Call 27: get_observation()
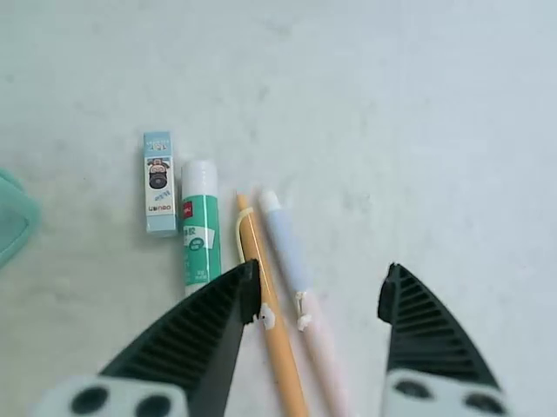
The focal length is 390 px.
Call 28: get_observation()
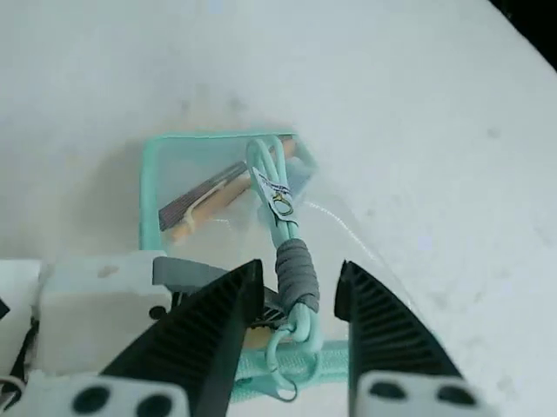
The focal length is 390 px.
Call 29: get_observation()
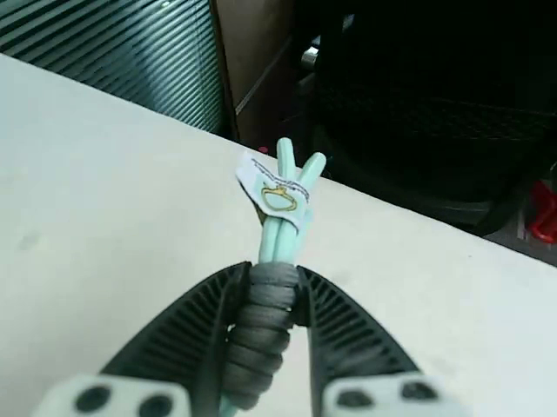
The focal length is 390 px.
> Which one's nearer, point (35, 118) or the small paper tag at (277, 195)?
the small paper tag at (277, 195)
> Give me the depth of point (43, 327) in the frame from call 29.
approx. 33.0 cm
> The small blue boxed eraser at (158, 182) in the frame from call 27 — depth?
approx. 23.3 cm
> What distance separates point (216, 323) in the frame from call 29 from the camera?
approx. 10.4 cm
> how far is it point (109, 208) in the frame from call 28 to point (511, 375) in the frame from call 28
approx. 37.0 cm
